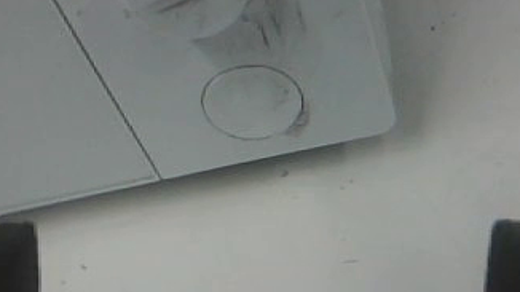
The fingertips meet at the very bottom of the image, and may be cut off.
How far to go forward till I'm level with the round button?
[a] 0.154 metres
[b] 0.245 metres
[a]
